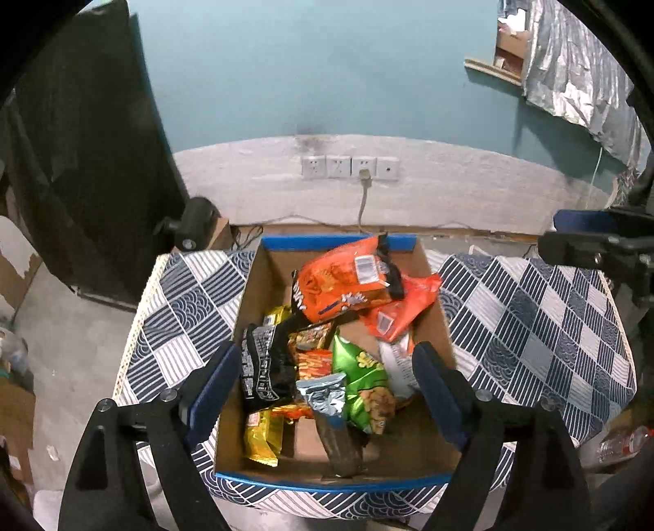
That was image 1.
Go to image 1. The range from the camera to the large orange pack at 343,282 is 29.1 centimeters.
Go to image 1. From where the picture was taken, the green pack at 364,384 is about 24.0 centimeters away.
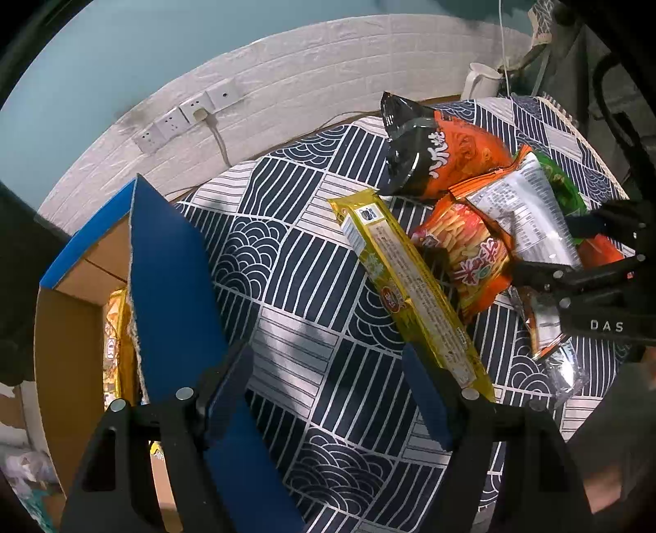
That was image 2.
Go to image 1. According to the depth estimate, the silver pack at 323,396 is 22.2 centimeters from the camera.
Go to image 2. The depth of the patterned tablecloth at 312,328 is 18.4 centimeters.
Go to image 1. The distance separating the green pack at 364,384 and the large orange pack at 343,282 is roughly 11.8 centimeters.
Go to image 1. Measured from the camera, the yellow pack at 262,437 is 22.1 centimeters away.
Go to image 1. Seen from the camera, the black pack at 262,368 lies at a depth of 22.6 centimeters.
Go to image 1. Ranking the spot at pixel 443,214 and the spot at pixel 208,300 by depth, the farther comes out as the spot at pixel 443,214.
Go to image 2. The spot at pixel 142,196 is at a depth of 14.6 centimeters.
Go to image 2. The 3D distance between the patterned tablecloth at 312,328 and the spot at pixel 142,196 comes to 16.6 centimeters.
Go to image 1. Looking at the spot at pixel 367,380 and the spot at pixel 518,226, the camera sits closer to the spot at pixel 367,380.
